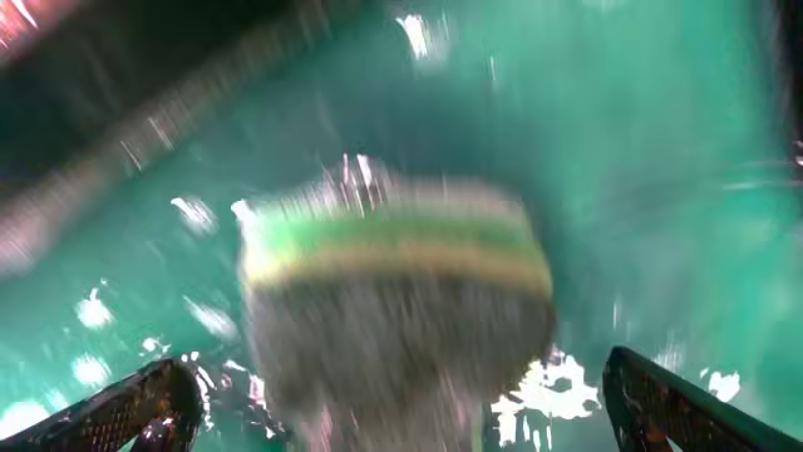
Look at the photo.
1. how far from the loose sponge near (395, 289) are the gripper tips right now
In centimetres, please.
approx 2 centimetres
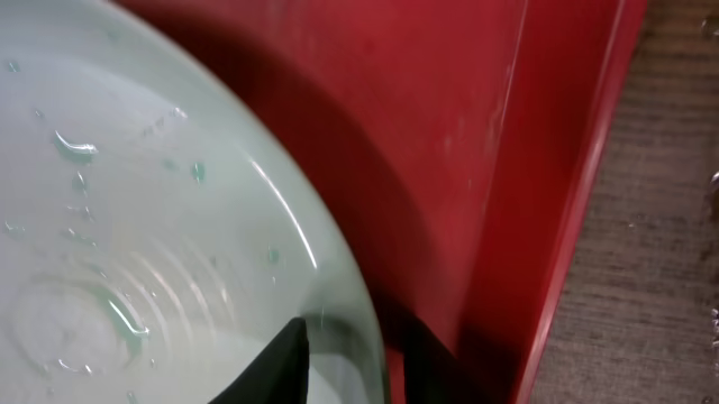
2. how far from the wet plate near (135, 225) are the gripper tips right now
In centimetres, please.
approx 6 centimetres
